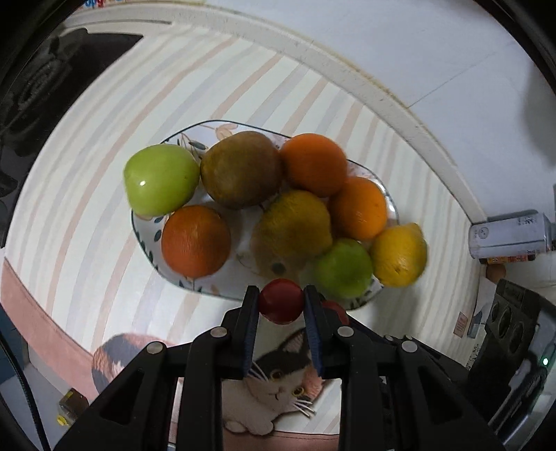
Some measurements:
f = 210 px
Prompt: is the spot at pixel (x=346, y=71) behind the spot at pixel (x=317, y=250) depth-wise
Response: yep

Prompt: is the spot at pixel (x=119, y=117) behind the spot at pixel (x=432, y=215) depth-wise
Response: nope

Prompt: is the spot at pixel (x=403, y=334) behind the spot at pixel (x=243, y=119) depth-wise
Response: yep

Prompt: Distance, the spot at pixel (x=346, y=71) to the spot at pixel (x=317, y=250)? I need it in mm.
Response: 265 mm

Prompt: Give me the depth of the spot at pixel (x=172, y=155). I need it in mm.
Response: 127 mm

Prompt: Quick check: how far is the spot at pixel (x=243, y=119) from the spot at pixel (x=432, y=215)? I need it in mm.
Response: 327 mm

